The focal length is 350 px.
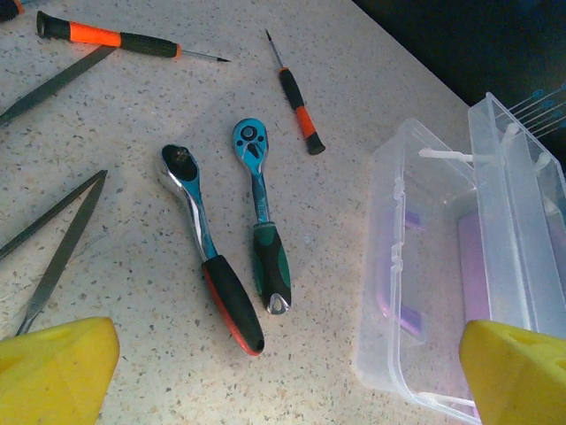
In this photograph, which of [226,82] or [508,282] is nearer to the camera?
[508,282]

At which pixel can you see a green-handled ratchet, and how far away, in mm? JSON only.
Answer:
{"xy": [263, 212], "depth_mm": 255}

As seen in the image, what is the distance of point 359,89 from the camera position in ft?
1.418

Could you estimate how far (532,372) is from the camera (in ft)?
0.221

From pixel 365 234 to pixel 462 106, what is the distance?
433 millimetres

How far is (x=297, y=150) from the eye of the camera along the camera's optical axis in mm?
325

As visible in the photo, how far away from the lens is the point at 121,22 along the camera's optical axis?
26.4 cm

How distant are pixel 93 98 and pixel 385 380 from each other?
27.4 cm

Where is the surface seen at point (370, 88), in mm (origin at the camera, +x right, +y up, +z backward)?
(114, 162, -449)

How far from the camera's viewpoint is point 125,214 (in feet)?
0.701

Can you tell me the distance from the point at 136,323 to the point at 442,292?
1.042ft

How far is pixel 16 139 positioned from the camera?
19.4cm

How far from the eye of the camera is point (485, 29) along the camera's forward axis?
0.547 meters

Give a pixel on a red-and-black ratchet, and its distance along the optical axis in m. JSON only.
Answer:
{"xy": [212, 266], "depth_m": 0.220}

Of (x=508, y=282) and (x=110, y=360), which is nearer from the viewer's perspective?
(x=110, y=360)

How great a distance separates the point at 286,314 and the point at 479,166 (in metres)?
0.184

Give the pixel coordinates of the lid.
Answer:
(516, 212)

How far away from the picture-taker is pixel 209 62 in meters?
0.301

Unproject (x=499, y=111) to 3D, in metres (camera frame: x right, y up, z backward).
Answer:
(0.193, 0.090, -0.304)

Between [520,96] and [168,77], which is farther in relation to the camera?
[520,96]
